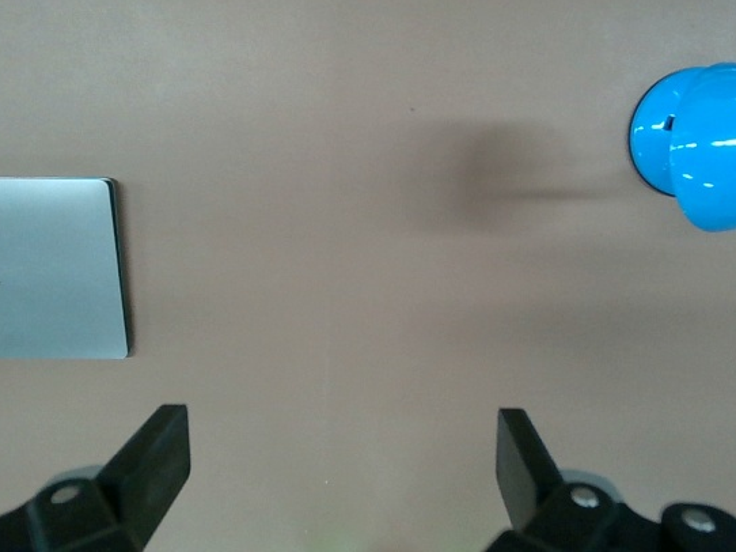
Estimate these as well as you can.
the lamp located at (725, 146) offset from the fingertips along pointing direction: 7.3 inches
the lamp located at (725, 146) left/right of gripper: right
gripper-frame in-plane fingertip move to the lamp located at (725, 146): right by 9.3 inches, up by 3.6 inches
